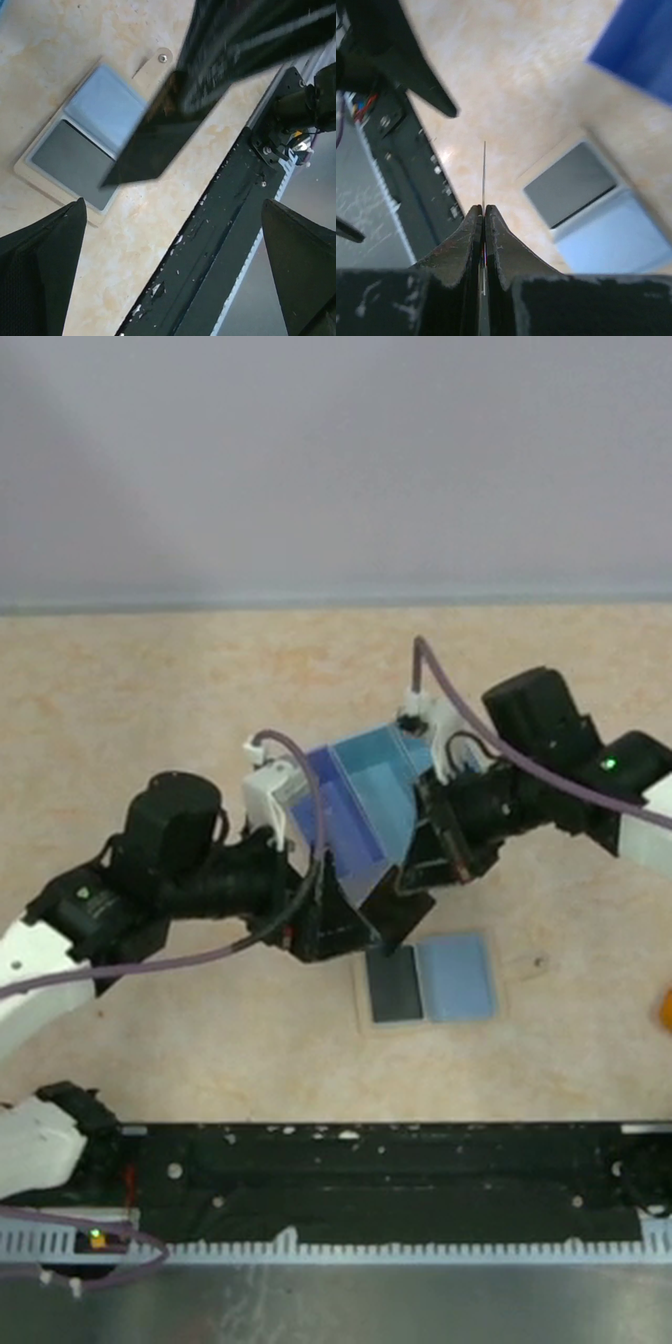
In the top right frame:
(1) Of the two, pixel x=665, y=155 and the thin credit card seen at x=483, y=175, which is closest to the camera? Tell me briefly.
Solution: I'd say pixel x=665, y=155.
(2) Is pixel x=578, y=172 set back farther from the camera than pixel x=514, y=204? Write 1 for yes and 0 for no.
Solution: 0
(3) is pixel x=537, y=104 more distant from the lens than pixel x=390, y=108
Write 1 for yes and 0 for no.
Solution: 0
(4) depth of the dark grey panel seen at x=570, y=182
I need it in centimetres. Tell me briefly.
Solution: Roughly 31.1 centimetres.
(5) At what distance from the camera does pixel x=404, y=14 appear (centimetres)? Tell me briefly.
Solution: Roughly 15.0 centimetres.
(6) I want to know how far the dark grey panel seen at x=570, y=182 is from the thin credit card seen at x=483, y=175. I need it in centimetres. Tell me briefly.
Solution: Just about 11.7 centimetres.
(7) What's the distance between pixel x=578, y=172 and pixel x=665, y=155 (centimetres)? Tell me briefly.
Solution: Straight line: 7.9 centimetres.
